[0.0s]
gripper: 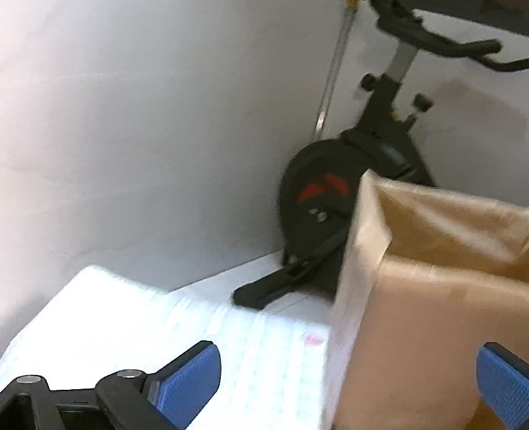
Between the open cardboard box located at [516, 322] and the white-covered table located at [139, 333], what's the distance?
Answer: 39.6 cm.
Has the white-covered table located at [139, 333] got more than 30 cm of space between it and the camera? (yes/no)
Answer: Yes.
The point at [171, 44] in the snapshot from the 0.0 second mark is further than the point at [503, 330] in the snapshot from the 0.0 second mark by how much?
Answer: 84.7 cm.
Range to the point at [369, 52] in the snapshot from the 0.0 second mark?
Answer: 149.4 cm.
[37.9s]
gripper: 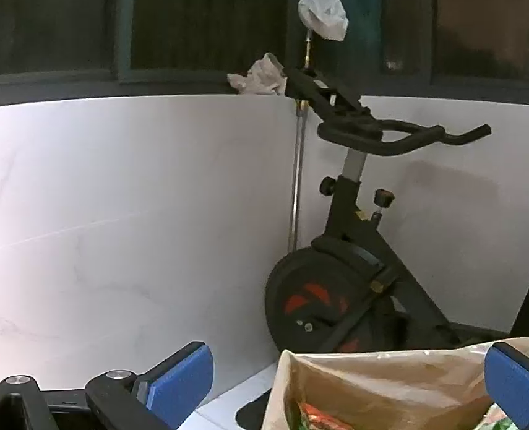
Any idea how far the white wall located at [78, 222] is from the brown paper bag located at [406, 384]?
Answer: 88.9 cm.
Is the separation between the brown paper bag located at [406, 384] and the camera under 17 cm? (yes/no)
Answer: No.
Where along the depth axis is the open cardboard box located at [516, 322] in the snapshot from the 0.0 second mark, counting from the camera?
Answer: 25.4 cm.
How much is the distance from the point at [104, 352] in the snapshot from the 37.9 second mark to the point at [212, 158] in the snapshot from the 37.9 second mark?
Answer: 62.2 cm.
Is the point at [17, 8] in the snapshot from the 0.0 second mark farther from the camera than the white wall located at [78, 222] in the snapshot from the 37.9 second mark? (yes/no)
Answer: No.
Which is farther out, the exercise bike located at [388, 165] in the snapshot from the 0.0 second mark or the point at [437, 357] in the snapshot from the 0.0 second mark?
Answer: The exercise bike located at [388, 165] in the snapshot from the 0.0 second mark.
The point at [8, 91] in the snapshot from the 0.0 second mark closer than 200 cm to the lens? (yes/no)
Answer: Yes.
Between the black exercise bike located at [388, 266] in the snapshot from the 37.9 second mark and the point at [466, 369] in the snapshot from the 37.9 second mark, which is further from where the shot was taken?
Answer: The black exercise bike located at [388, 266] in the snapshot from the 37.9 second mark.
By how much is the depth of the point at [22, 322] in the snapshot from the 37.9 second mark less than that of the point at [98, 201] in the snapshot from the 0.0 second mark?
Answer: 15.4 cm.
